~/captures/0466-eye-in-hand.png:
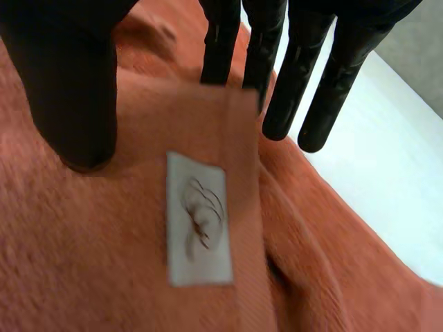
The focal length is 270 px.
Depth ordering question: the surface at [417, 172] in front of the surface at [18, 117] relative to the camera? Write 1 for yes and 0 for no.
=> 0
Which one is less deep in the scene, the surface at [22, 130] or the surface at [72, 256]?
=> That would be the surface at [72, 256].
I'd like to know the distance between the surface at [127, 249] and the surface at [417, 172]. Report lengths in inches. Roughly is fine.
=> Around 13 inches.
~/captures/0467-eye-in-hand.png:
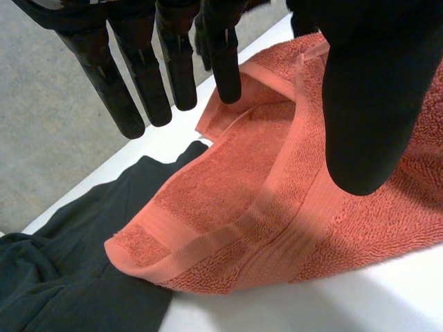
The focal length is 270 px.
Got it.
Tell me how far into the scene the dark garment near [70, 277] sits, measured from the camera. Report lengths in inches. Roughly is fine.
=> Approximately 12 inches.
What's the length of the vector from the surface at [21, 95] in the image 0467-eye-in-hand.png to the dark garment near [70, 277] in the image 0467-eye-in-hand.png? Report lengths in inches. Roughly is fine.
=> Estimated: 20 inches.
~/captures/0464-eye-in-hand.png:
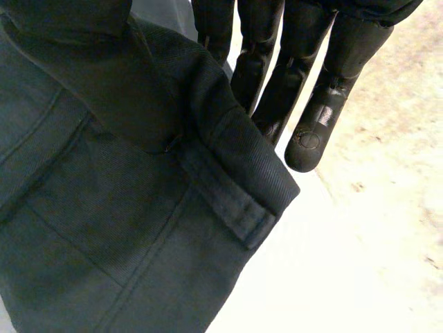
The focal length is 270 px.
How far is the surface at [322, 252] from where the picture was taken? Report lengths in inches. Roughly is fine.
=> Looks like 18 inches.
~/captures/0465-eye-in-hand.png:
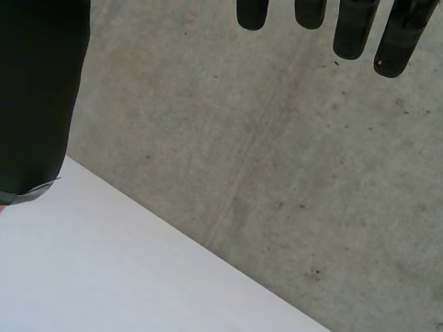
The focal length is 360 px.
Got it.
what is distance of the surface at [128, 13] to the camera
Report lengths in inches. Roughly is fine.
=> Roughly 33 inches.
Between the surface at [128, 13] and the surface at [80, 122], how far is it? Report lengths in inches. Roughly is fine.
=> Somewhere around 11 inches.
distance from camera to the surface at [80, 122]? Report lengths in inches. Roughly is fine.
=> The depth is 35 inches.
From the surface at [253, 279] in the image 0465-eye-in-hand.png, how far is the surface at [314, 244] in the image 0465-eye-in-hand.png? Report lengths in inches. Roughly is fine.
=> ~5 inches
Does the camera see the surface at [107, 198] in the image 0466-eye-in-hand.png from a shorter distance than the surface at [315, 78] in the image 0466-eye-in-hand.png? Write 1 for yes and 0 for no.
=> 1
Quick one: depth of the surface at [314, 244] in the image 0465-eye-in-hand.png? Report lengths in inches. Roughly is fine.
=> Depth: 25 inches.
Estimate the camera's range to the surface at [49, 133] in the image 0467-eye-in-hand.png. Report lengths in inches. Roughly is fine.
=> Depth: 26 inches.
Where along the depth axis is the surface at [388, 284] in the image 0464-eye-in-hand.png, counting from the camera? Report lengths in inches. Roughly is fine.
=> Roughly 25 inches from the viewpoint.
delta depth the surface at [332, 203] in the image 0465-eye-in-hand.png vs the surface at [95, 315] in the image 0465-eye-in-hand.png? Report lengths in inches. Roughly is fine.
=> Close to 9 inches.
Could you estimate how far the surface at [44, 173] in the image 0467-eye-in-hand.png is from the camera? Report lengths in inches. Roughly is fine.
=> About 26 inches from the camera.
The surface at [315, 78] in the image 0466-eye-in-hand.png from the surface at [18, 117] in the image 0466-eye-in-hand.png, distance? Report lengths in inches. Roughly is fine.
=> Estimated: 12 inches.
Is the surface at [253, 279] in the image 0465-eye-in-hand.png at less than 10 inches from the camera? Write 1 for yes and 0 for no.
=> 0
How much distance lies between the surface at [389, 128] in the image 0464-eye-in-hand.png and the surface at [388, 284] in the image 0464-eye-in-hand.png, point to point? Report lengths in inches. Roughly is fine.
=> About 14 inches apart.
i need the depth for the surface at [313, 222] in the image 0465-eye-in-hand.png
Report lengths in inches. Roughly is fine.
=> The depth is 25 inches.
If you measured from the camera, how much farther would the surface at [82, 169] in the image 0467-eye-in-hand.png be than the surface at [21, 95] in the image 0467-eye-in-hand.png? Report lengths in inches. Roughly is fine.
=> by 4 inches
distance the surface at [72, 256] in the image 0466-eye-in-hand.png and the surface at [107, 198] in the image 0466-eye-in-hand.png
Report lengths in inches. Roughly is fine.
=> roughly 1 inch
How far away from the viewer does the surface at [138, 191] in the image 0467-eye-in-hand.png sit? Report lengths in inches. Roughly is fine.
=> Looks like 14 inches.
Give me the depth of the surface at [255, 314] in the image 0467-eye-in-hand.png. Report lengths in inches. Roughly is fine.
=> 7 inches.
